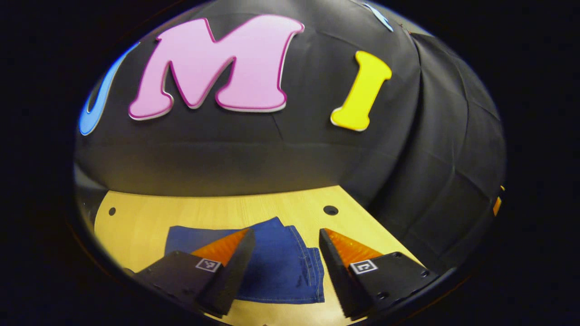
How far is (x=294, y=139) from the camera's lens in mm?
391

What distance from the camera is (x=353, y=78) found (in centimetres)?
31.0

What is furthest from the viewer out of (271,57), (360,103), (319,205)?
(319,205)

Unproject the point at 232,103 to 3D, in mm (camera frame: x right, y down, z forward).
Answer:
(-122, -151, 267)

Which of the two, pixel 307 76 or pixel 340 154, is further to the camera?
pixel 340 154

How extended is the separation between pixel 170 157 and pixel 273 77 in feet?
1.13

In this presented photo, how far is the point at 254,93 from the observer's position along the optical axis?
0.27 m

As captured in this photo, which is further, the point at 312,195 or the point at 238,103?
the point at 312,195

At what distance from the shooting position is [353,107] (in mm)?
374

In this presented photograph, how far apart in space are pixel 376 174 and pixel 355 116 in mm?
366

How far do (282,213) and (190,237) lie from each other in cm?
32.7

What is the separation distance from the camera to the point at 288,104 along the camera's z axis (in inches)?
12.46

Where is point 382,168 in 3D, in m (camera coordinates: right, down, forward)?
(0.442, 0.017, 0.587)

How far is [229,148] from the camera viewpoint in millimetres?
344

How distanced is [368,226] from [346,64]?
0.61 metres

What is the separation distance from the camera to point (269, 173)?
0.46 m

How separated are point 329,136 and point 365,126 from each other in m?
0.15

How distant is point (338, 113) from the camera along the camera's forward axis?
0.38m

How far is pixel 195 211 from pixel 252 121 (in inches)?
16.08

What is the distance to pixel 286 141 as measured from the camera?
38.7 centimetres

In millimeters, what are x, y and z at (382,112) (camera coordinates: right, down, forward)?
(341, -221, 418)

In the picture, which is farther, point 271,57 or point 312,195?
point 312,195

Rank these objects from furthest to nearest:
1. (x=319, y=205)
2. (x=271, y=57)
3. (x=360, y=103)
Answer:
1. (x=319, y=205)
2. (x=360, y=103)
3. (x=271, y=57)
